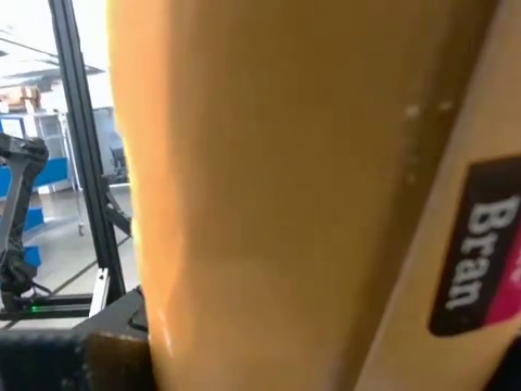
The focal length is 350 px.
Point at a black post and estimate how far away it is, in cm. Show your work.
Position in the image: (81, 124)
Edges: (73, 152), (99, 147)
Span in pixels = √((99 - 73)² + (152 - 147)²) = 26 px
True span ≈ 4.9 cm
Depth = focal length · true span / span in pixels = 350 · 4.9 / 26 = 66.0 cm
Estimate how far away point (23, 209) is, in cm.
75.4
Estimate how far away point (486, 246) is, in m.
0.05
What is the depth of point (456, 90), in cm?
4.4
